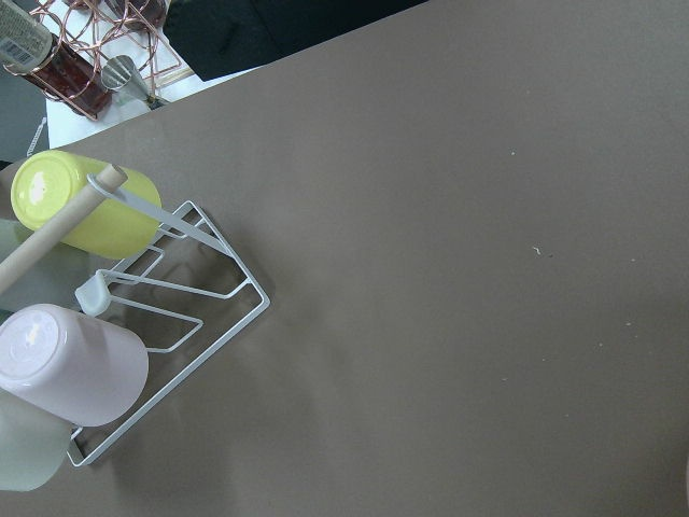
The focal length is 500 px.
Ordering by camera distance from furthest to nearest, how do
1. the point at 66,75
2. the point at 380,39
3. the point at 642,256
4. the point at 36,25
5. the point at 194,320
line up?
the point at 66,75 > the point at 36,25 > the point at 380,39 > the point at 194,320 > the point at 642,256

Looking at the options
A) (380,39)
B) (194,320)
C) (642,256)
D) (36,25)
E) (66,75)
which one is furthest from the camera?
(66,75)

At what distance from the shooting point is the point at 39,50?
0.560m

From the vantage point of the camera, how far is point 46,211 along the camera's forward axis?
0.326 metres

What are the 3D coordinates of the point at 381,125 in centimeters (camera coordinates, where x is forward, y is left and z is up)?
(46.0, -3.4, 12.5)

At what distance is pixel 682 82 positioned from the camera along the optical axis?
0.403 m

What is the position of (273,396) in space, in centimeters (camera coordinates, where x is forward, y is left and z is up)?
(42.7, 6.1, -11.5)

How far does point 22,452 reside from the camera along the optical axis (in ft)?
1.098

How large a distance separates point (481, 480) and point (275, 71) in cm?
41.4

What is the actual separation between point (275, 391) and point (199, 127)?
0.275 metres

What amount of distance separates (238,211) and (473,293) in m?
0.229

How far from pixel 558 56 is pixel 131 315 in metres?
0.452

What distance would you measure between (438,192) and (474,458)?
216 mm

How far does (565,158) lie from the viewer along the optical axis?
412 millimetres

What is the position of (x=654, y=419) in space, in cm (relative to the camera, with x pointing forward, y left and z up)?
(35.5, -22.0, -11.2)

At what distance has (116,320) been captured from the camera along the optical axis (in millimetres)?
480

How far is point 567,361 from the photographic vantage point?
37.7 centimetres

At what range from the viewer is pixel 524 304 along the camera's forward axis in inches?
15.52

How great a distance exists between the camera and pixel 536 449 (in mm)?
369

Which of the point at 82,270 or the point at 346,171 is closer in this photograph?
the point at 82,270

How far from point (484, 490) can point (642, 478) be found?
10.8 cm

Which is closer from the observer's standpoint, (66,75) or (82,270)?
(82,270)

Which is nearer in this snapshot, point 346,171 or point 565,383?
point 565,383
